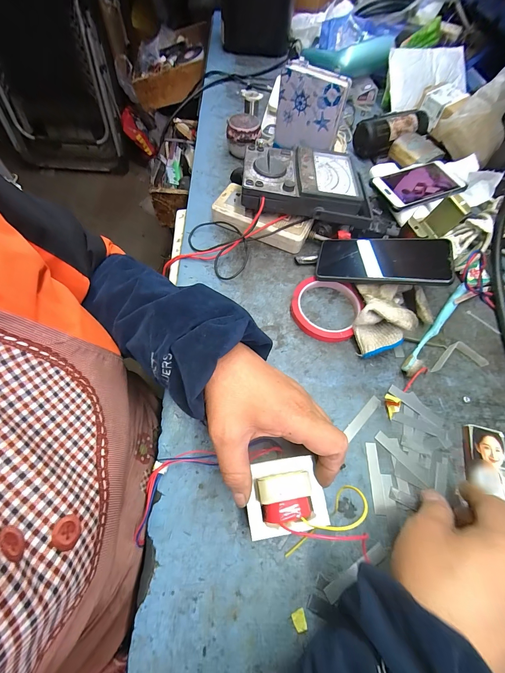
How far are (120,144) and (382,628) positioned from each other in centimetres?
226.9

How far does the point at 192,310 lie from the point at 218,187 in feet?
1.095

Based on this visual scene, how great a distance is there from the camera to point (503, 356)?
14.08 inches

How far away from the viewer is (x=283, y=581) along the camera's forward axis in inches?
9.58

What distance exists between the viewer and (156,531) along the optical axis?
25.4 centimetres

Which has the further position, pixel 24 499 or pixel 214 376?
pixel 214 376

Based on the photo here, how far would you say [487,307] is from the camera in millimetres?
392

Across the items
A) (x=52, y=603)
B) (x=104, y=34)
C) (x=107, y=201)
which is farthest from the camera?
(x=107, y=201)

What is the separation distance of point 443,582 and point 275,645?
14.6cm

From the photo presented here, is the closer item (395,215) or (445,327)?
(445,327)

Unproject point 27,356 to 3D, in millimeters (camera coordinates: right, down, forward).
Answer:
(-145, 13, 178)

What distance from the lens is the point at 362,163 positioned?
1.777 ft

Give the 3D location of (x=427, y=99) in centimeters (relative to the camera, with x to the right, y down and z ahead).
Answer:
(34.9, -47.3, 55.2)

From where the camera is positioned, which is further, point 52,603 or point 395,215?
point 395,215

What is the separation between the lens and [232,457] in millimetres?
220

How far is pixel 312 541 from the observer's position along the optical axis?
25.8 cm

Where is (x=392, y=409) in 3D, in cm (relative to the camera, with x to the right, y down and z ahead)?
(15.8, 8.2, 31.2)

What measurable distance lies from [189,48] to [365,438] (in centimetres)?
147.1

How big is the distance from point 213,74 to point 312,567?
38.45 inches

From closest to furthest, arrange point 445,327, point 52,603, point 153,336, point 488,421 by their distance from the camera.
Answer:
point 52,603
point 153,336
point 488,421
point 445,327

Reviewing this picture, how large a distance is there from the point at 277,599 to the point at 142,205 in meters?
1.928

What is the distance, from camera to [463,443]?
11.97 inches

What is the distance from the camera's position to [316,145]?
1.411 feet
